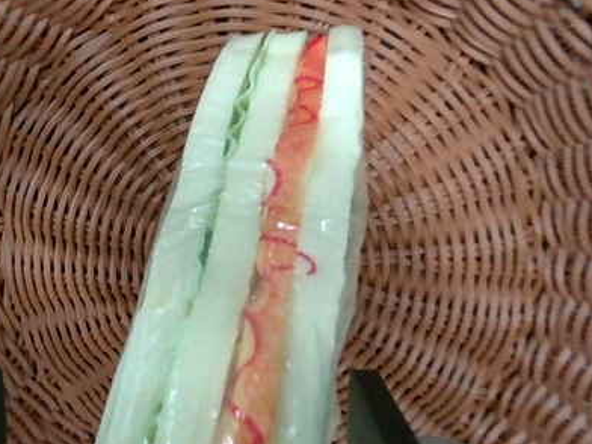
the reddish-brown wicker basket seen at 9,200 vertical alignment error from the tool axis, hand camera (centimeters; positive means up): 3.4
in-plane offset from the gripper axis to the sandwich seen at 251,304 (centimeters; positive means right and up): [1.8, 2.9]
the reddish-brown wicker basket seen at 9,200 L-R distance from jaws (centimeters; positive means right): -7.7
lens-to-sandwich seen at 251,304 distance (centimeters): 14.0
